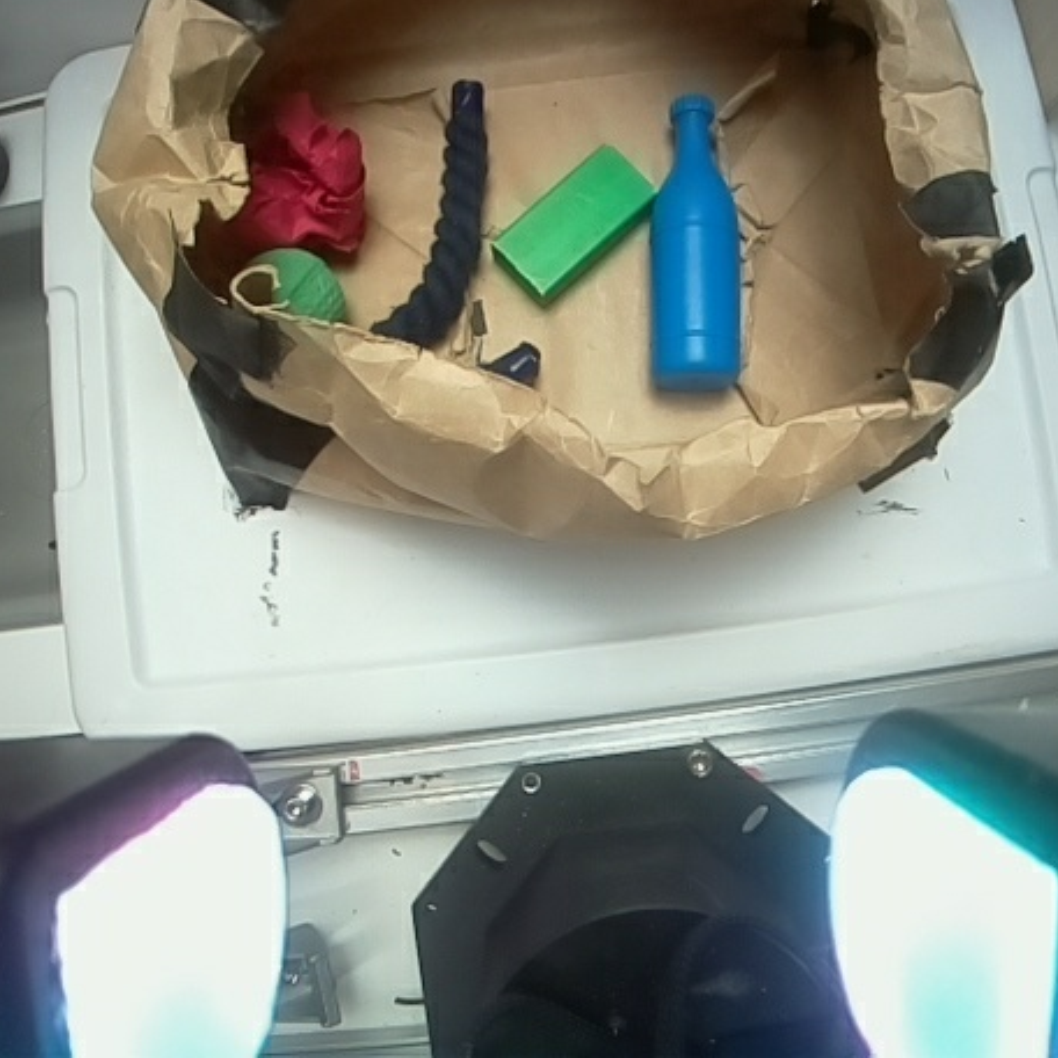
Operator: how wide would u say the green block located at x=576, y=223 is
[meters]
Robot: That'd be about 0.031m.
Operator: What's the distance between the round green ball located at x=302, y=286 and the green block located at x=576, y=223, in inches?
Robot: Somewhere around 4.1in.
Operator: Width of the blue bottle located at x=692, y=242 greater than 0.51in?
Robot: yes
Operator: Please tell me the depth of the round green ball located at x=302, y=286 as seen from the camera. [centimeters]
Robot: Close to 26.5cm.
